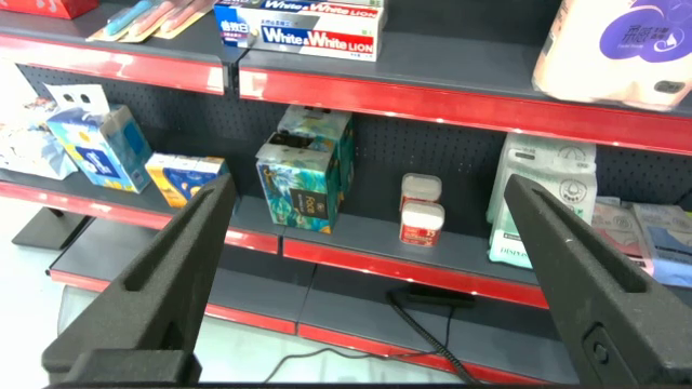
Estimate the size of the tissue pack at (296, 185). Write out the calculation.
Physical size ≈ 18.7 cm
Edge pixels: (293, 226), (300, 136)
Size in pixels = √((300 − 293)² + (226 − 136)²) = 90 px
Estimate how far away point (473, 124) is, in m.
0.427
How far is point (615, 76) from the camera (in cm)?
37.2
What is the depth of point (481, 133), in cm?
77.8
